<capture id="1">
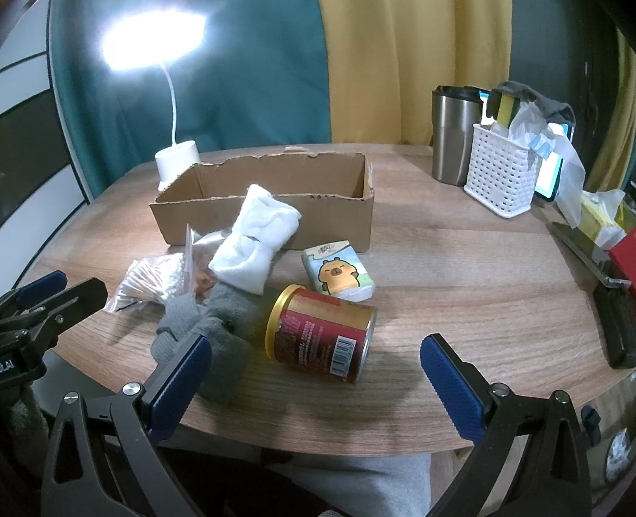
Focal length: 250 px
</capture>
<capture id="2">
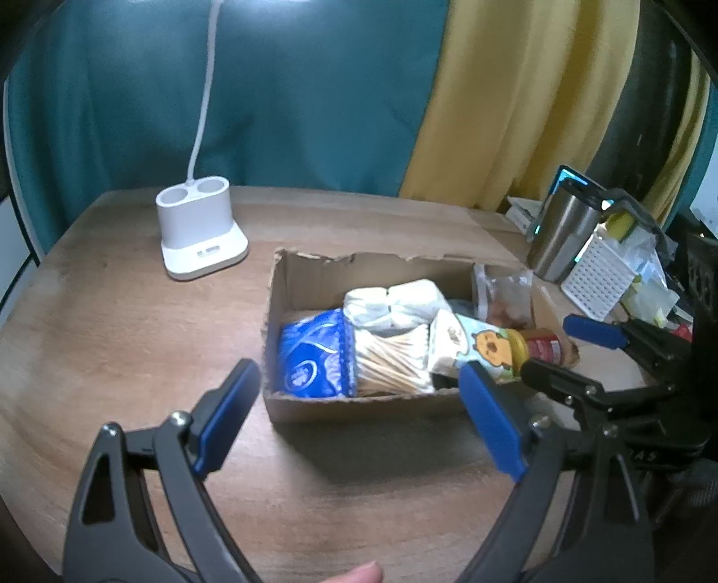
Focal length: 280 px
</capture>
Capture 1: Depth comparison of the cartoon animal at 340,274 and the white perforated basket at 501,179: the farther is the white perforated basket.
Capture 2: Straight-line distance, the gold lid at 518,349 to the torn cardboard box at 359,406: 5.4 inches.
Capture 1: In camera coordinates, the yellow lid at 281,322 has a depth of 5.9 inches.
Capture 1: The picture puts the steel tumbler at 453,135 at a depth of 12.5 inches.
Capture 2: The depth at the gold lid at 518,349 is 7.5 inches.
